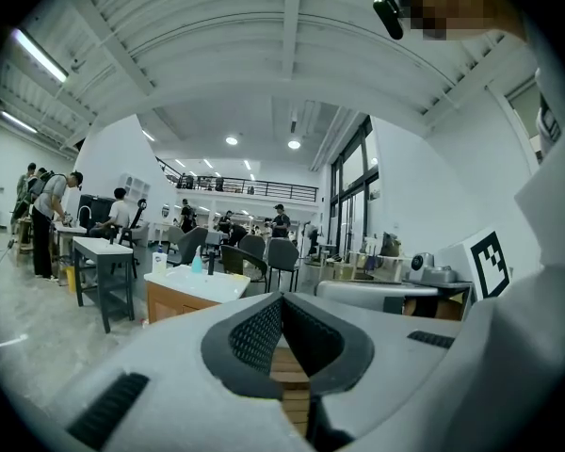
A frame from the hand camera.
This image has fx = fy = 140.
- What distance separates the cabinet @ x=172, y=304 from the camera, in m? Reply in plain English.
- About 0.63 meters.
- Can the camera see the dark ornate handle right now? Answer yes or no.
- No.
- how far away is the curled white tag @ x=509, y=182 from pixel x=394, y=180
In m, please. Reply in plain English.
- There isn't a curled white tag in this view.
